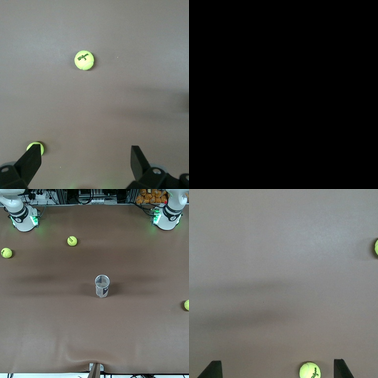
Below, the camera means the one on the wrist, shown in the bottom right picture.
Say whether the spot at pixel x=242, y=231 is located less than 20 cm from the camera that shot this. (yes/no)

No

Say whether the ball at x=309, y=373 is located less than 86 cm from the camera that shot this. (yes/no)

Yes

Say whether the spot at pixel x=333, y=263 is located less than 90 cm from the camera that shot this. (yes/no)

Yes

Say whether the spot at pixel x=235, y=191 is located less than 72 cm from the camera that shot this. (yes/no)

Yes

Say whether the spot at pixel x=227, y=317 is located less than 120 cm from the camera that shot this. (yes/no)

Yes

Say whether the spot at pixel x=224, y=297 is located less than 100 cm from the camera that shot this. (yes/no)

Yes

